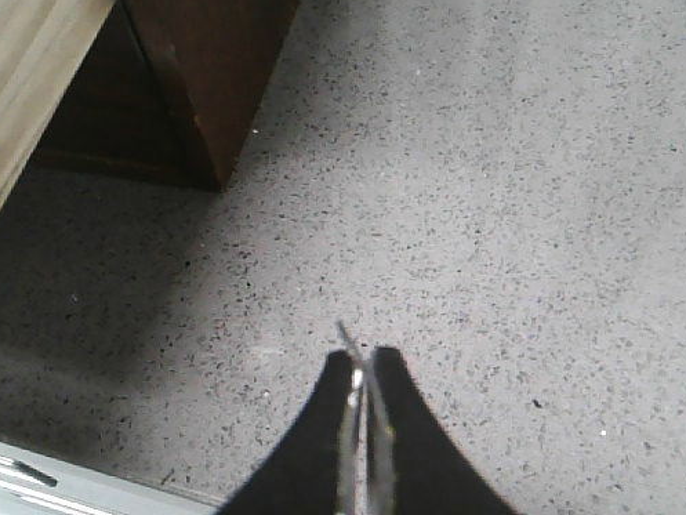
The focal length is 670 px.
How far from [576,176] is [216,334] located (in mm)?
185

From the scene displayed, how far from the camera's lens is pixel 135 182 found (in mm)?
338

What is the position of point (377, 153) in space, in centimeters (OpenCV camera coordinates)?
(1.7, -5.2, 33.9)

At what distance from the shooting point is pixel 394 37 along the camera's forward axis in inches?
14.95

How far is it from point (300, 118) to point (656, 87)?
18.8 centimetres

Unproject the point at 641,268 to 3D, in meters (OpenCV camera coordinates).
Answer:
(0.132, 0.005, 0.296)

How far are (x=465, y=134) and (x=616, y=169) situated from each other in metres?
0.07

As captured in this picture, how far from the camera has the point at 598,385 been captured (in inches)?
10.73

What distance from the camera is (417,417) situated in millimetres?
92

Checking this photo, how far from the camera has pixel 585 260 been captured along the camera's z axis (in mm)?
300

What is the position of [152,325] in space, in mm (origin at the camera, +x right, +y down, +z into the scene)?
(-83, 29, 301)

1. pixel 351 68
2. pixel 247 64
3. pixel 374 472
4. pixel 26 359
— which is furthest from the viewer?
pixel 351 68

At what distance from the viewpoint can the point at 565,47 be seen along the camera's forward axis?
367 millimetres

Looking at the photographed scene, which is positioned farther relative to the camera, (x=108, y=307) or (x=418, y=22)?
(x=418, y=22)

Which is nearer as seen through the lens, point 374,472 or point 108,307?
point 374,472

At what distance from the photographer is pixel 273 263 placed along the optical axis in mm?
312

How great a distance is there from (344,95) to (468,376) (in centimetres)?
16.6

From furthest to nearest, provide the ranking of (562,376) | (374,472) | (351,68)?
(351,68) > (562,376) > (374,472)

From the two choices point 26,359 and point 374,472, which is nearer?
point 374,472

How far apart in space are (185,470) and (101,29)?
167 millimetres

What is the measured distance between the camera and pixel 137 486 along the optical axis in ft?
0.89

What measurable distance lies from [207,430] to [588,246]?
18.3 cm

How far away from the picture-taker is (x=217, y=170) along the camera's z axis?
12.46 inches
